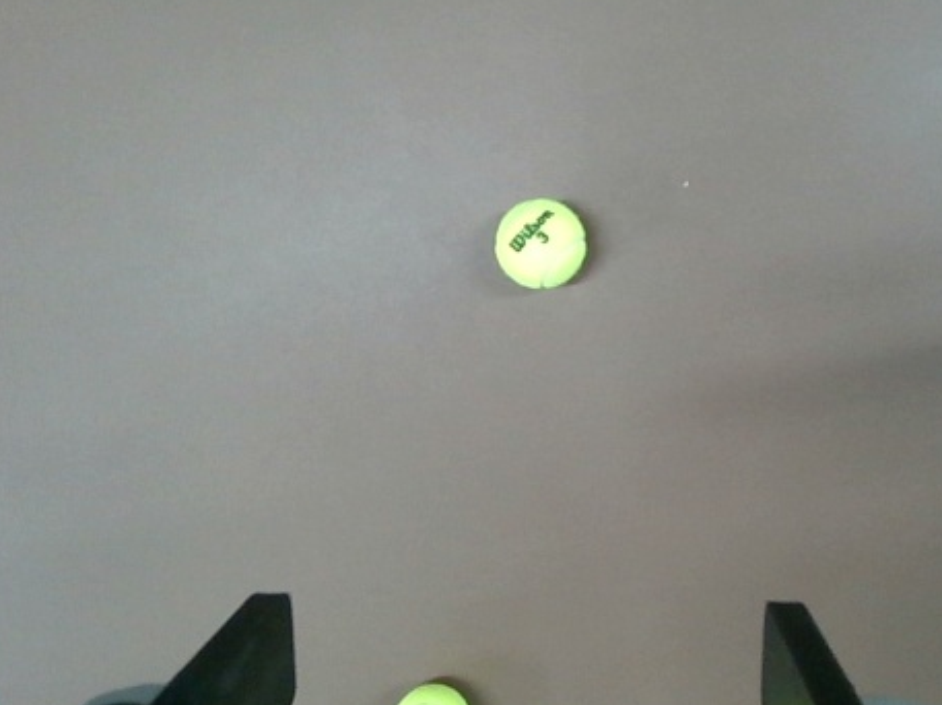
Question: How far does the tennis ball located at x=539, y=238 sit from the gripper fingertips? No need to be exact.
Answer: approx. 44 cm

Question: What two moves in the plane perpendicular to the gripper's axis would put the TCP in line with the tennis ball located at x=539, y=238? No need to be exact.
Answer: left: 2 cm, up: 10 cm

